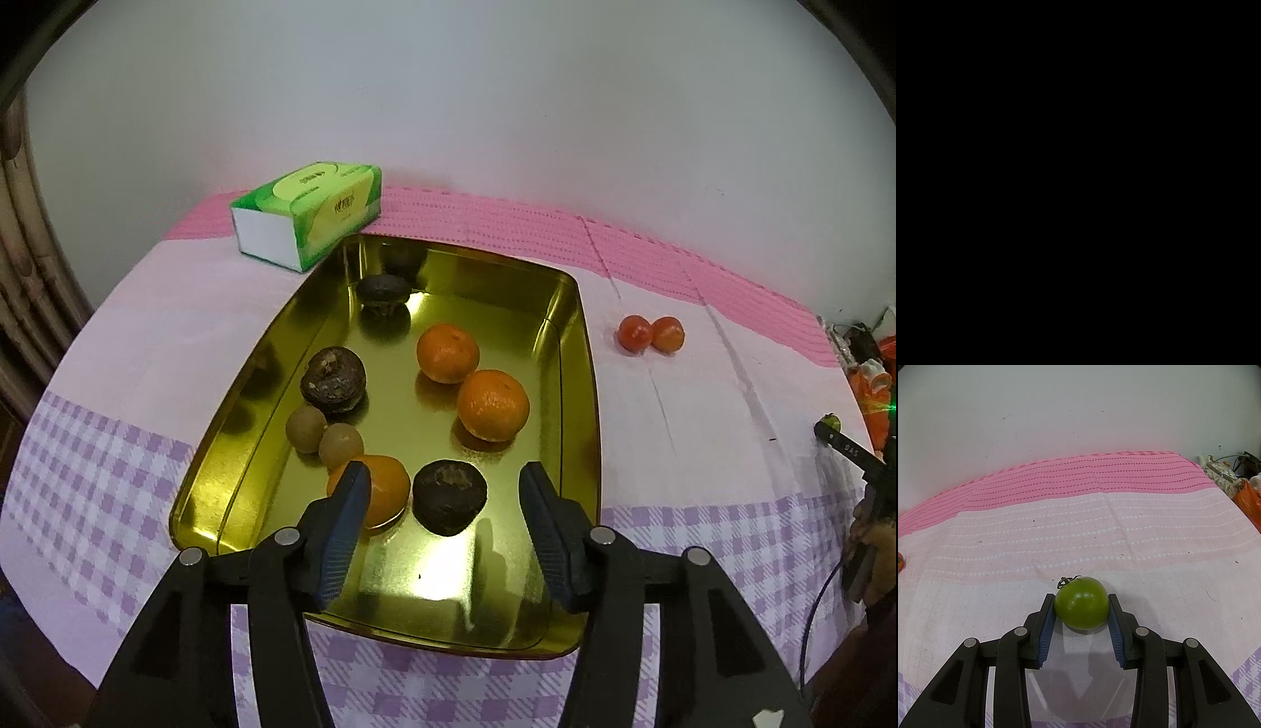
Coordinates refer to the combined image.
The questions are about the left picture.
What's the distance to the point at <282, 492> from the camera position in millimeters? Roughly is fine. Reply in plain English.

The point at <282, 492> sits about 163 mm away.

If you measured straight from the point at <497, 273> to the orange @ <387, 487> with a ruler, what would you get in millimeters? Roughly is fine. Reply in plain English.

I'd say 170 mm.

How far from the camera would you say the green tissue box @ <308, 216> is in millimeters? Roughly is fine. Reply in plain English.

The green tissue box @ <308, 216> sits about 247 mm away.

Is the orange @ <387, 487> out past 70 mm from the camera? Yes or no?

yes

